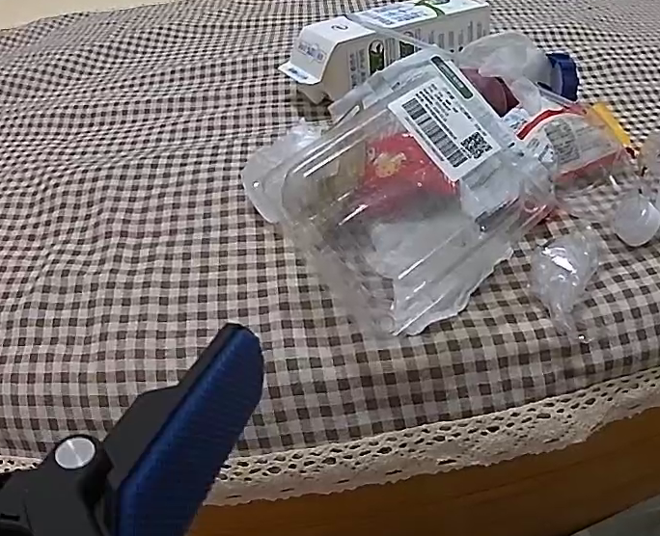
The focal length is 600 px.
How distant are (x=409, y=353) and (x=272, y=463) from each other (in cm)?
9.9

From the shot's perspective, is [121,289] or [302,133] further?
[302,133]

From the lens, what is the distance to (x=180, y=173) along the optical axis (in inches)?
18.08

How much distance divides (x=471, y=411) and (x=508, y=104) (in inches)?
9.76

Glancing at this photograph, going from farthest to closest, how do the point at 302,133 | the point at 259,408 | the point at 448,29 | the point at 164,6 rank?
the point at 164,6 > the point at 448,29 > the point at 302,133 > the point at 259,408

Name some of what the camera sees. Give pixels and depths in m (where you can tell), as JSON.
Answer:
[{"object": "clear plastic clamshell", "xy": [401, 206]}, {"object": "white carton", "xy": [392, 38], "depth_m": 0.536}]

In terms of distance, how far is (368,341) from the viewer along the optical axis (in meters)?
0.33

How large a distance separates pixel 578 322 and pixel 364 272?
132mm

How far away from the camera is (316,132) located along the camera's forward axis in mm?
405

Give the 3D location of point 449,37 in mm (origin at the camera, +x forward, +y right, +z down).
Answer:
(568, 117, -237)

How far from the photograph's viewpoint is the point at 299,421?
12.47 inches

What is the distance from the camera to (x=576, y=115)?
41.7 cm

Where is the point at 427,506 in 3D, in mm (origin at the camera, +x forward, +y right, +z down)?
(365, 55, 158)

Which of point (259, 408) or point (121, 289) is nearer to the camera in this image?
point (259, 408)

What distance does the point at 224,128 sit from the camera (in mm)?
545

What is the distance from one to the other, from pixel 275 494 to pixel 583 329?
0.658 feet

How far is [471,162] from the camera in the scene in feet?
1.02

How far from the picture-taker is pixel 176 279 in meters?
0.37
